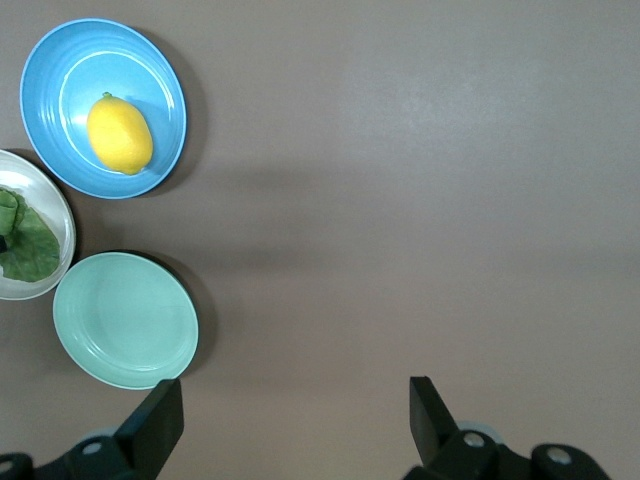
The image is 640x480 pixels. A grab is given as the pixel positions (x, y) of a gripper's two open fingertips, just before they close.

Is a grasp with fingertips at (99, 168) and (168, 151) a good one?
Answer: Yes

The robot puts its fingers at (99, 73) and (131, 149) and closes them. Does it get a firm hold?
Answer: No

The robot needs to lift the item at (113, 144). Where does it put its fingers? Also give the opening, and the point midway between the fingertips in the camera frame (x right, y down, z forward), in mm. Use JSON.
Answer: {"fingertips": [[110, 171], [138, 100]], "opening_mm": 89, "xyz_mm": [-225, -119, 437]}

